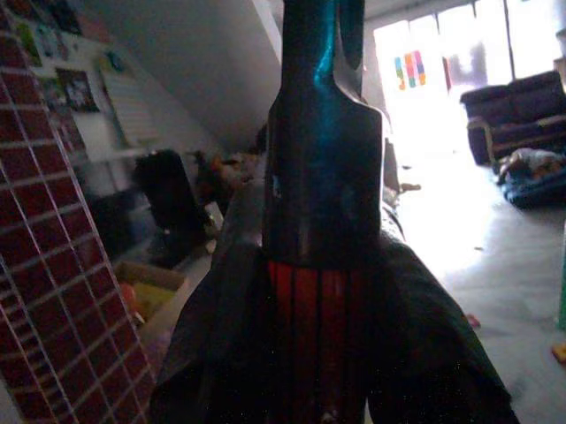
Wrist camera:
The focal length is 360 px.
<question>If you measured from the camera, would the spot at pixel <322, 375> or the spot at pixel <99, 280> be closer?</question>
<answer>Should be the spot at pixel <322, 375>.</answer>
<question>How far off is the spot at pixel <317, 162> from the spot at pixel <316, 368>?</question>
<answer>Roughly 4.1 centimeters in a straight line.</answer>
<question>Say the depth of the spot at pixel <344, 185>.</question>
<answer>It's about 6.4 centimeters away.</answer>
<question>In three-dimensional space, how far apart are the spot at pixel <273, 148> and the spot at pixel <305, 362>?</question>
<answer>~4.3 centimeters</answer>
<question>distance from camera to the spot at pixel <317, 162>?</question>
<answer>Roughly 6.3 centimeters.</answer>
